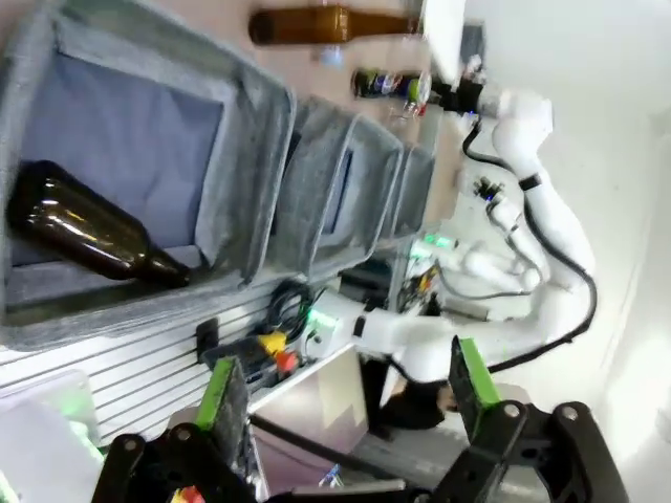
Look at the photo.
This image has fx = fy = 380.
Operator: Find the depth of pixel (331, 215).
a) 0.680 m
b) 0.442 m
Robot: a) 0.680 m
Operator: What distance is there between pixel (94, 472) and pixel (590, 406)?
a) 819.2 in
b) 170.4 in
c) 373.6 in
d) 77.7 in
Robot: b) 170.4 in
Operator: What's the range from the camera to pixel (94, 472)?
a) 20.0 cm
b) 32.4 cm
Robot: b) 32.4 cm
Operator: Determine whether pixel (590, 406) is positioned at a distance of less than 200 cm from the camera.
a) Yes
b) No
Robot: b) No
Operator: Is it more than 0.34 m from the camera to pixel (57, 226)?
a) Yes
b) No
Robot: b) No
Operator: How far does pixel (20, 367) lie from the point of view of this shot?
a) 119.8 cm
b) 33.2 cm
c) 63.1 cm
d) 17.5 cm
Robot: b) 33.2 cm
